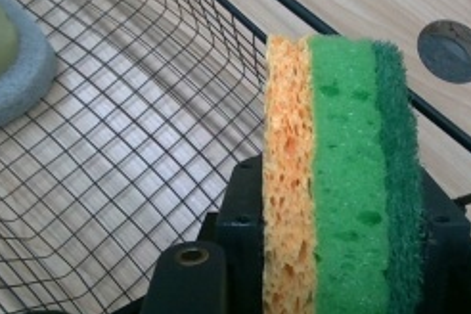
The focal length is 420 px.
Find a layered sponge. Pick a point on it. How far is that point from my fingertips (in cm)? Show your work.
Where the fingertips would meet: pixel (322, 194), depth ≈ 11.2 cm
Layered sponge: pixel (343, 207), depth ≈ 7.2 cm
Forward = object depth − fingertip depth = 7.2 − 11.2 = -4.0 cm
Right of the fingertips ≈ 0.0 cm
Down from the fingertips ≈ -0.1 cm
Distance = √(forward² + right² + down²) = √((-4.0)² + 0.0² + (-0.1)²) = 4.0 cm
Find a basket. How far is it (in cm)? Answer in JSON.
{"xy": [39, 209], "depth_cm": 21.5}
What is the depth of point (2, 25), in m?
0.213
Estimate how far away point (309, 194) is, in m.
0.073
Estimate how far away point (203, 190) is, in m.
0.227
